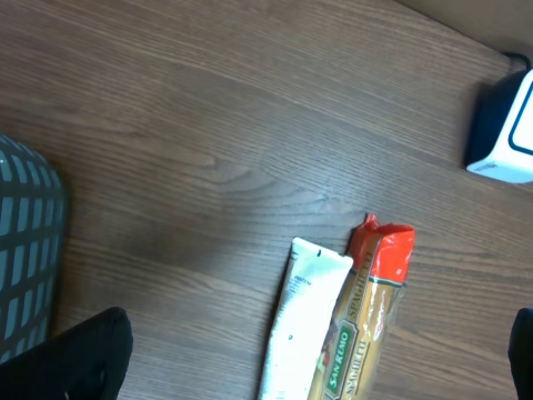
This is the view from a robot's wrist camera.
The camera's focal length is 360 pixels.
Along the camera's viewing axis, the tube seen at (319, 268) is 15.2in out.
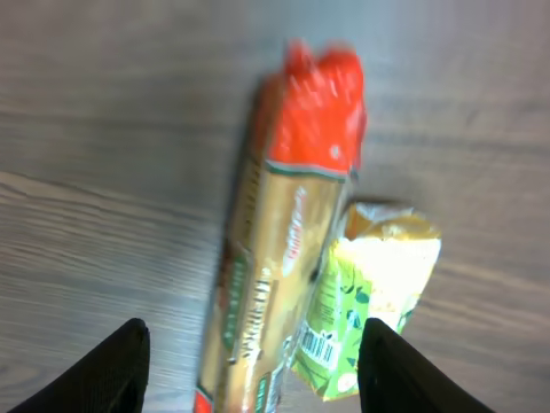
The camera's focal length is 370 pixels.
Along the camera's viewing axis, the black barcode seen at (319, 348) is 9.8in out.
